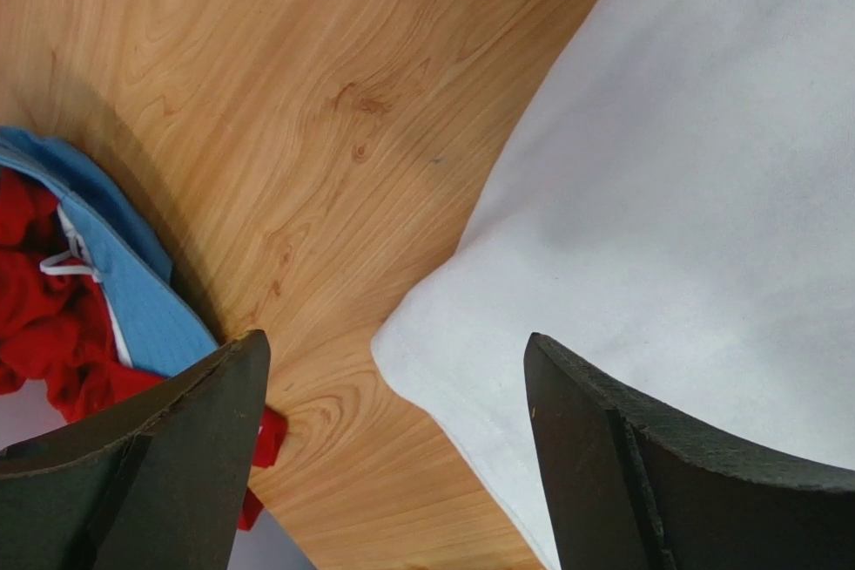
> right of the claw: the white cloth at (707, 234)?
yes
> What's the range from the camera to the white cloth at (707, 234) (metres)? Digits only.
0.165
